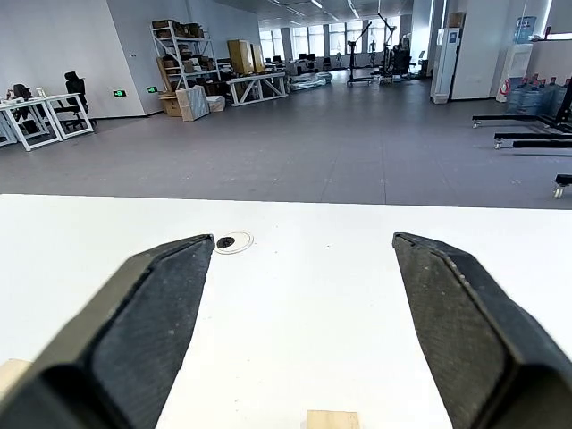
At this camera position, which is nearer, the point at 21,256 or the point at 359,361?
the point at 359,361

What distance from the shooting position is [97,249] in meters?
0.415

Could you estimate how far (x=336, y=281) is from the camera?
314mm

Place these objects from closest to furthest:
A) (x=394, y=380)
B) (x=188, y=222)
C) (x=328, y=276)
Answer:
(x=394, y=380) → (x=328, y=276) → (x=188, y=222)

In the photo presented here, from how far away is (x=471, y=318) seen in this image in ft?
0.193

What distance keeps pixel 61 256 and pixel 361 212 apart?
46.8 cm

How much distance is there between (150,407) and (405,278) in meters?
0.080

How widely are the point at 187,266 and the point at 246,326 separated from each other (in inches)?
8.35

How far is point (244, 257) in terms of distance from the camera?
366 mm

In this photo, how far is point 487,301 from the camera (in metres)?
0.058

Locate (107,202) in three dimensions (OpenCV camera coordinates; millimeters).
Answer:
(-393, -50, 560)

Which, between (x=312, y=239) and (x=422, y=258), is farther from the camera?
(x=312, y=239)

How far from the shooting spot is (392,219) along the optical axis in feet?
1.355

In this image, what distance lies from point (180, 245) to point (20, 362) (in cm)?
28.5

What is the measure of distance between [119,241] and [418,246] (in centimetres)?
47.2

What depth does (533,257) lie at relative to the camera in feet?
1.042

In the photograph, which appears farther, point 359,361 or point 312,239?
point 312,239

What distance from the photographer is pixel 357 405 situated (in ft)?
0.672

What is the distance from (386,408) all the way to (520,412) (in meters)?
0.182

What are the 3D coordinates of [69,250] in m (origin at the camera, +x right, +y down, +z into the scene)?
(-0.354, 0.037, 0.420)

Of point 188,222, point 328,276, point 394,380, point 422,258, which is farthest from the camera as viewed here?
point 188,222

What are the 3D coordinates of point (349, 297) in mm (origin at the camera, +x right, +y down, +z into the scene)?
(55, 76, 294)

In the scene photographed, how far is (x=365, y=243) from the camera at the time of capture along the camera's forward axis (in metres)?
0.369
